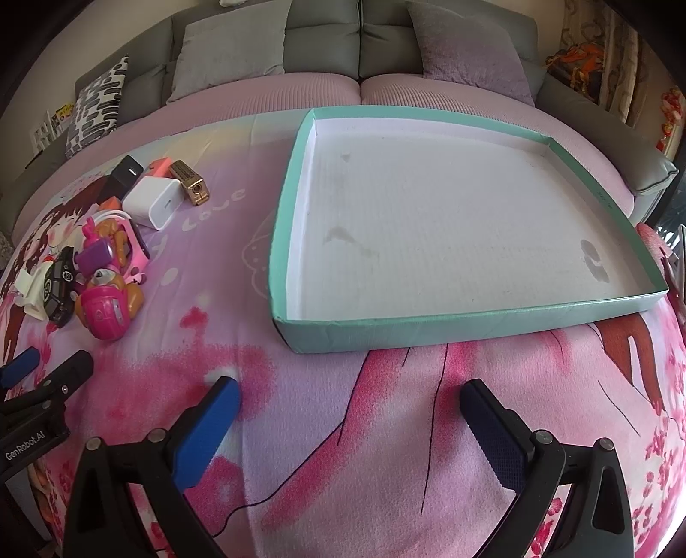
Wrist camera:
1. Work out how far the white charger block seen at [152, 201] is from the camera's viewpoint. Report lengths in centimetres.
15.1 cm
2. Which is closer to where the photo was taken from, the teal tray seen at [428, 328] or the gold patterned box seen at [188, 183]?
The teal tray
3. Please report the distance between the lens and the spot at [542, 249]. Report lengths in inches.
5.5 in
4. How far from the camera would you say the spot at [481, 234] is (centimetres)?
14.5 cm
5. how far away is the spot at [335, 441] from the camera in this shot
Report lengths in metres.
0.093 m
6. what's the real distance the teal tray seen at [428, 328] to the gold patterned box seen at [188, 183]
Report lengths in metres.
0.201 m
